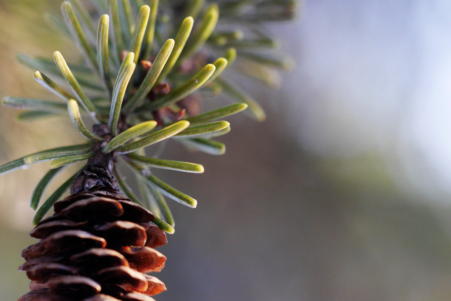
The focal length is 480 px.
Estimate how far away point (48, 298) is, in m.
0.066
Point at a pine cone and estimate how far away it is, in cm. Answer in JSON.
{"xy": [94, 292], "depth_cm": 6.8}
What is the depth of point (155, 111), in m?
0.086
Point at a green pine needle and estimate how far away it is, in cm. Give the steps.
Position in the image: (167, 164)
Endpoints: (127, 157), (203, 170)
Size in pixels = sqrt((203 - 127)^2 + (170 - 157)^2) = 77 px
Real size: about 1.2 cm
Depth = focal length * real size / size in pixels = 480 * 1.2 / 77 = 7.5 cm
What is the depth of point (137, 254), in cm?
7.2
